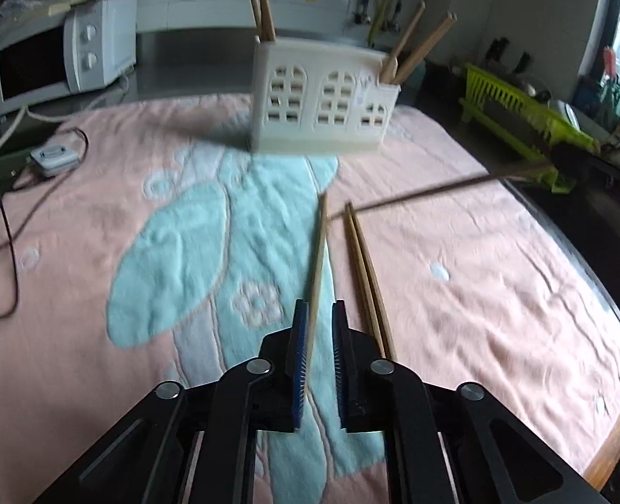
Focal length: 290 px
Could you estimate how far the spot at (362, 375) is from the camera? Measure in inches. 3.1
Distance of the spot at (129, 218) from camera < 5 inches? no
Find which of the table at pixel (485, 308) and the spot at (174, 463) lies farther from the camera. table at pixel (485, 308)
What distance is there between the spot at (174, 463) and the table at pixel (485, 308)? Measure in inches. 10.8
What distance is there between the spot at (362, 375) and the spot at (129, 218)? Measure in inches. 10.3
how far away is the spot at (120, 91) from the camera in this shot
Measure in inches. 20.7
